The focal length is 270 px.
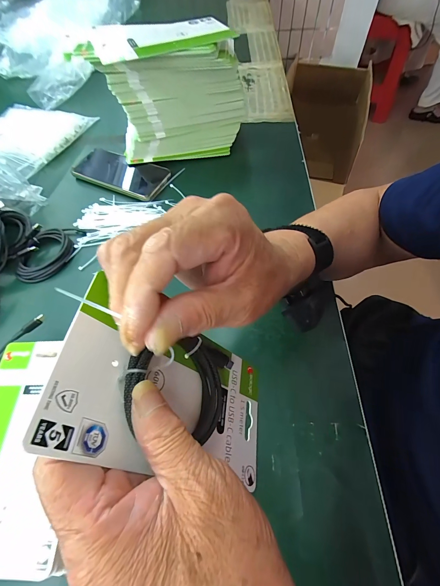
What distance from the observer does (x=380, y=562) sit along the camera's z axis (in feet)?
0.709

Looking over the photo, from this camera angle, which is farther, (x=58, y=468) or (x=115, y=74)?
(x=115, y=74)

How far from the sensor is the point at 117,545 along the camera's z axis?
0.350 ft

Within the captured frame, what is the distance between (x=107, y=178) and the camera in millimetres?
475

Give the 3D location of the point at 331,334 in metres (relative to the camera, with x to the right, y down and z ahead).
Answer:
(0.127, 0.047, 0.313)

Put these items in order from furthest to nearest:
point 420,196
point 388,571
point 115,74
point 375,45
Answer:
point 375,45 > point 115,74 > point 420,196 > point 388,571

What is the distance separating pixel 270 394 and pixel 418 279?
0.366 metres

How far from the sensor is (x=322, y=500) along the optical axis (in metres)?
0.243

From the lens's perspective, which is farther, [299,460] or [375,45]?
[375,45]

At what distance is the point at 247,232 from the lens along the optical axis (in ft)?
0.489

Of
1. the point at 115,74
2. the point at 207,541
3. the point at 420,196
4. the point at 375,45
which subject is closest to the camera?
the point at 207,541

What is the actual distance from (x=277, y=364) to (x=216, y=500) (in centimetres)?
19.6

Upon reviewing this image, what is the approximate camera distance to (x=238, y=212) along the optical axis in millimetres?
147

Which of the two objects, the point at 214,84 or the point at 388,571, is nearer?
the point at 388,571

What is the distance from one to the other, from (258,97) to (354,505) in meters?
0.671

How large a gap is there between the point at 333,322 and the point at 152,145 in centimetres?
38.7

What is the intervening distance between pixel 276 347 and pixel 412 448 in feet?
0.581

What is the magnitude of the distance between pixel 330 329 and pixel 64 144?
56.9 cm

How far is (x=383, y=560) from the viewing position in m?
0.217

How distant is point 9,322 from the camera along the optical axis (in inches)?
13.85

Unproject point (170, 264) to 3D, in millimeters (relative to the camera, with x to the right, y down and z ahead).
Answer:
(-23, -13, 125)

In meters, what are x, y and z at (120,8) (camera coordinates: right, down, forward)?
(-0.268, -0.770, 0.741)

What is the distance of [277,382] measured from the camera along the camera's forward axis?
298 mm
